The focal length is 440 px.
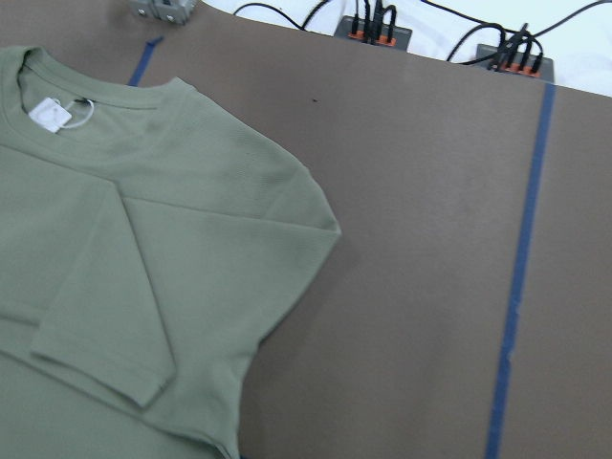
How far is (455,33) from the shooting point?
0.579m

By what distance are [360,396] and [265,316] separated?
0.099m

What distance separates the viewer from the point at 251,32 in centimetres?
46.5

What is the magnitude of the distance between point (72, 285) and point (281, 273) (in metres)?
0.180

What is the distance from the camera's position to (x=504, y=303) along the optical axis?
0.365 metres

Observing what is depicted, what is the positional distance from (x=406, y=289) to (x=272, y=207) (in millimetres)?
138

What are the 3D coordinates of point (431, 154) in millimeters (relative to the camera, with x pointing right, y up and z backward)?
(116, 69, -412)

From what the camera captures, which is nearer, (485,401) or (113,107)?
(485,401)

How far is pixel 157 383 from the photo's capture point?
0.352 meters

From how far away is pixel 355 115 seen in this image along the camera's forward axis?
1.406 feet

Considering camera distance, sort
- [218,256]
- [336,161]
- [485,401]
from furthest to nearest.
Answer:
[336,161] > [218,256] > [485,401]

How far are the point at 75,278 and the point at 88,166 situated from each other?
0.109 meters

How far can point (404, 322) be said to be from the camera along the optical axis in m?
0.363

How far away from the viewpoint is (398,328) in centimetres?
36.2

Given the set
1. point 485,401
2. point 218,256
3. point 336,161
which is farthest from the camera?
point 336,161

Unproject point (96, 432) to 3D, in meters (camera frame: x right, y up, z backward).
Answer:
(-0.164, -0.159, -0.343)

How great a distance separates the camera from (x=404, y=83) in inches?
17.23

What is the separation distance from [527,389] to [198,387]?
10.13 inches

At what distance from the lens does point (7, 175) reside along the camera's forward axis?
1.367 ft

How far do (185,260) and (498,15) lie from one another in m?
0.516

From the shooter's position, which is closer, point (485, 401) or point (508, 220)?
point (485, 401)

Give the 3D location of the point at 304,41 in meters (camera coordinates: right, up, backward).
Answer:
(-0.003, 0.193, -0.458)

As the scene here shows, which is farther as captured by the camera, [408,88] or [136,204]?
[408,88]
